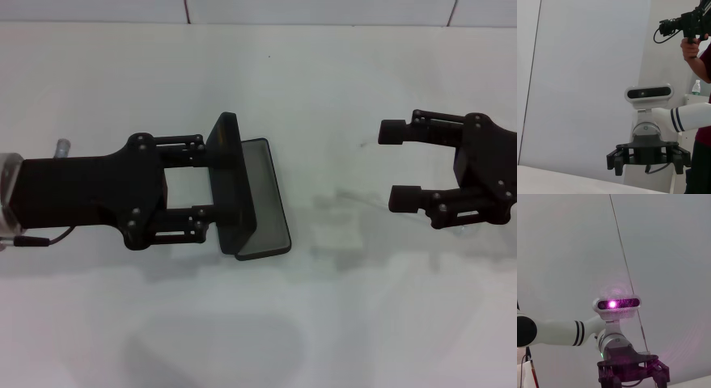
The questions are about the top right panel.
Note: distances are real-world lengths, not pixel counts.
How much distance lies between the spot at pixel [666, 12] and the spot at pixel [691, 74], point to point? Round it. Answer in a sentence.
I get 2 feet.
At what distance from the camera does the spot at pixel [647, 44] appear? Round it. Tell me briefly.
About 7 feet.
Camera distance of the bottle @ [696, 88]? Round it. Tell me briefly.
Around 8 feet.
